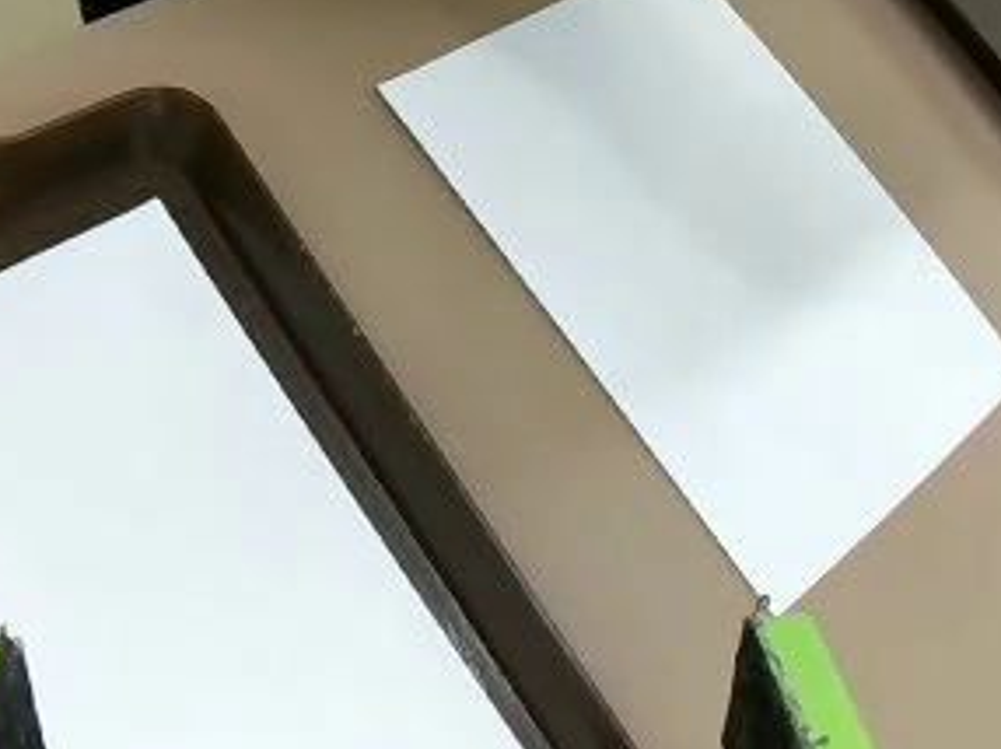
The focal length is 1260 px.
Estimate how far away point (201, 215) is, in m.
0.53
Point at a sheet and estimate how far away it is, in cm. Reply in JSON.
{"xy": [768, 323], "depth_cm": 57.0}
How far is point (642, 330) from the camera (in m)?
0.55
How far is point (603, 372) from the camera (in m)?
0.54
